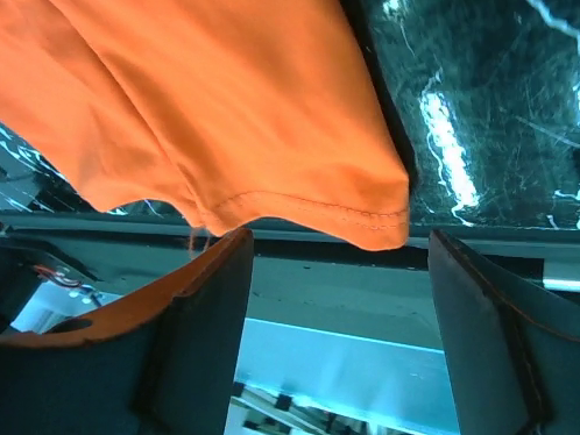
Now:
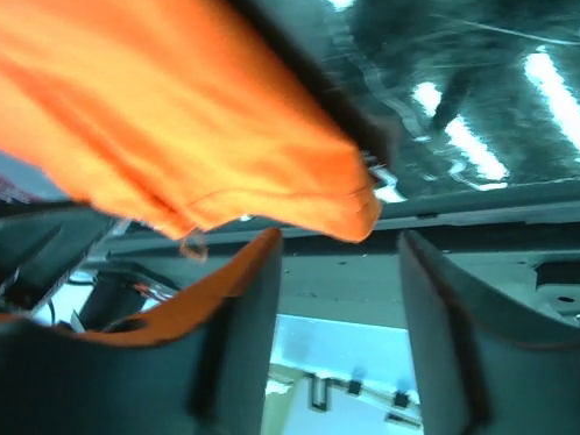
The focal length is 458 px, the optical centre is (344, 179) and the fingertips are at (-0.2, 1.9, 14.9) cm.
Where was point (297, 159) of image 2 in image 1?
[347, 177]
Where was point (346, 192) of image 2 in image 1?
[386, 211]
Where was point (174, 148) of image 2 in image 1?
[221, 148]
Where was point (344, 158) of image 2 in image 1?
[395, 184]
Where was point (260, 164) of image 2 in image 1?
[307, 174]
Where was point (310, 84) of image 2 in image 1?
[391, 125]
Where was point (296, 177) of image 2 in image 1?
[339, 191]
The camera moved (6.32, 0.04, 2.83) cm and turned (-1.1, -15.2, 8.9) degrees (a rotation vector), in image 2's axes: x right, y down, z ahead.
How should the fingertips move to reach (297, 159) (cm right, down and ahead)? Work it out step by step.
Match in image 1: (347, 177)
Lens distortion: small
Without the rotation = (347, 177) rotated by (1.1, 15.2, -8.9) degrees = (470, 158)
Shift in x = 470 − 297 = 173 px
Pixels from centre = 470 − 344 = 126 px
Depth = (focal length × move right − pixels from centre × move ahead) ÷ shift = (458 × 6.32 − 126 × 2.83) ÷ 173 = (2894.56 − 356.58) ÷ 173 = 2537.98 ÷ 173 = 14.7 cm
Right of the camera = (x − centre x) × depth ÷ focal length = (297 − 344) × 14.7 ÷ 458 = -1.5 cm
Down from the camera = (y − centre y) × depth ÷ focal length = (159 − 179) × 14.7 ÷ 458 = -0.6 cm
Offset = (right, down, depth) − fingertips = (-1.5, -0.6, 14.7) − (-0.2, 1.9, 14.9) = (-1.3, -2.5, -0.2) cm
Between the fingers? no
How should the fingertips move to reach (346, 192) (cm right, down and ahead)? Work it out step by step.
Match in image 1: (386, 211)
Lens distortion: small
Without the rotation = (386, 211) rotated by (1.1, 15.2, -8.9) degrees = (518, 187)
Shift in x = 518 − 346 = 172 px
Pixels from centre = 518 − 344 = 174 px
Depth = (focal length × move right − pixels from centre × move ahead) ÷ shift = (458 × 6.32 − 174 × 2.83) ÷ 172 = (2894.56 − 492.42) ÷ 172 = 2402.14 ÷ 172 = 14.0 cm
Right of the camera = (x − centre x) × depth ÷ focal length = (346 − 344) × 14.0 ÷ 458 = 0.1 cm
Down from the camera = (y − centre y) × depth ÷ focal length = (192 − 179) × 14.0 ÷ 458 = 0.4 cm
Offset = (right, down, depth) − fingertips = (0.1, 0.4, 14.0) − (-0.2, 1.9, 14.9) = (0.3, -1.5, -0.9) cm
Between the fingers? maybe
